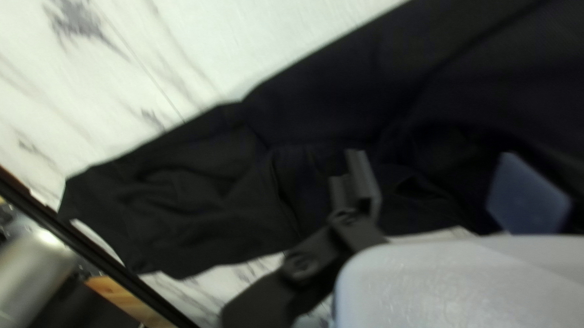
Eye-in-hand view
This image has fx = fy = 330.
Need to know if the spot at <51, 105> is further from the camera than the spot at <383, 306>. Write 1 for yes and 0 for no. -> 1
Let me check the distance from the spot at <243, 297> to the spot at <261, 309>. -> about 7 mm
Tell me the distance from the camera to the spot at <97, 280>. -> about 573 mm
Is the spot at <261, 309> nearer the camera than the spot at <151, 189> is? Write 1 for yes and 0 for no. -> 1
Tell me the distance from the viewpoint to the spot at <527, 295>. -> about 65 mm
